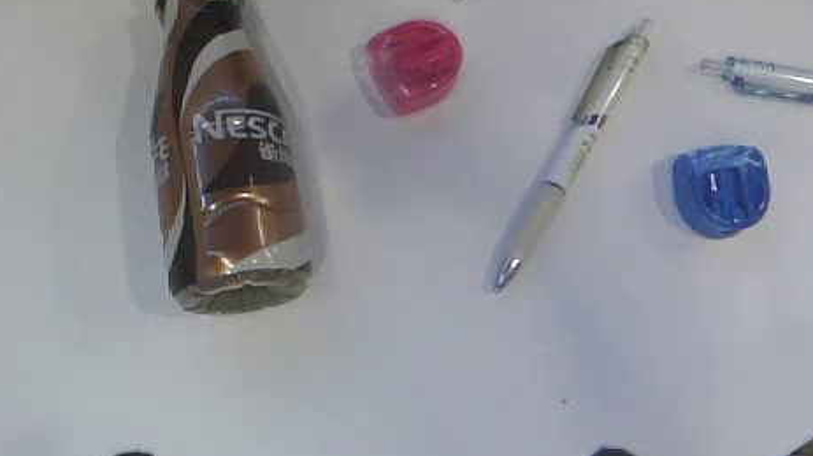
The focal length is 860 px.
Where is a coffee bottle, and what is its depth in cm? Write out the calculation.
Location: (232, 207)
Edge pixels: (151, 127), (280, 110)
Size in the image = √((280 - 151)² + (127 - 110)²) = 130 px
Real size ≈ 5.3 cm
Distance from the camera = focal length · real size / size in the image = 860 · 5.3 / 130 = 35.1 cm
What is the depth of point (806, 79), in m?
0.398
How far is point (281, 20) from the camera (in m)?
0.408
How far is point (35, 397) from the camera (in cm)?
37.0
